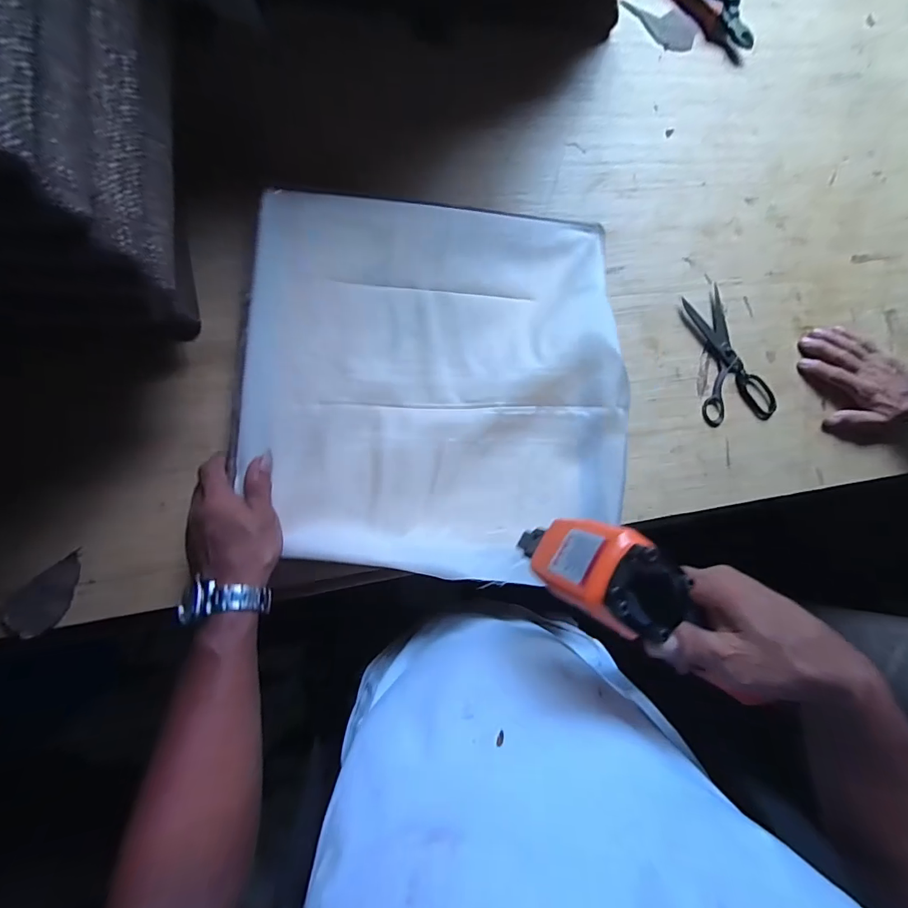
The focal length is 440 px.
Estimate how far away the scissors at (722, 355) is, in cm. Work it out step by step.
Opposite edges: (685, 298), (715, 428)
Physical size across the line of sight ≈ 17.7 cm
Size in the image = √((715 − 685)² + (428 − 298)²) = 133 px
Distance from the camera = focal length × physical size ÷ size in the image = 440 × 17.7 ÷ 133 = 58.6 cm
